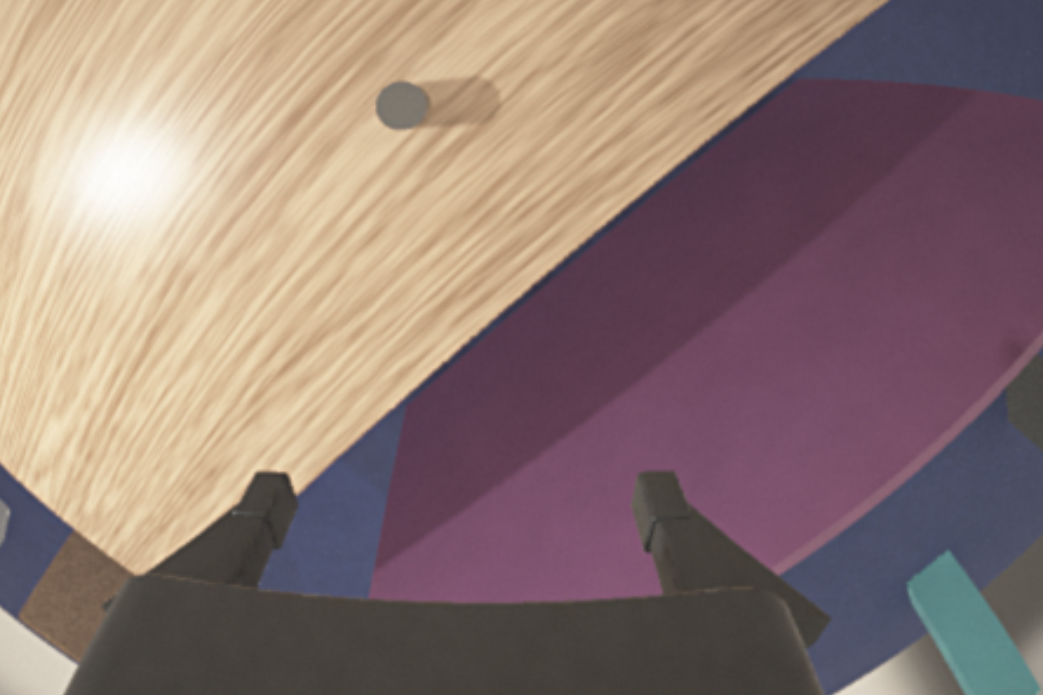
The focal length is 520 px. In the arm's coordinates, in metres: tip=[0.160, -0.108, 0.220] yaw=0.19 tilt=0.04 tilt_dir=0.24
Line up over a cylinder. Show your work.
Cylinder: at (402, 106)
Where the gripper would land: (471, 226)
Error right in the picture ~ -0.041 m
Error up in the picture ~ 0.091 m
Picture right, in the arm's axes = (cos(yaw), sin(yaw)) = (cos(0.19), sin(0.19)) = (0.982, 0.189)
Picture up, in the arm's axes = (-sin(yaw), cos(yaw)) = (-0.189, 0.982)
Move = error right * picture right + error up * picture up = -0.041 * (0.982, 0.189) + 0.091 * (-0.189, 0.982) = (-0.057, 0.082) m
New position = tip + move = (0.160, -0.108) + (-0.057, 0.082) = (0.103, -0.026) m
Distance to move = sqrt((-0.057)**2 + 0.082**2) = 0.100 m
Already lined up (within 0.02 m)? 0.100 >= 0.02, so no
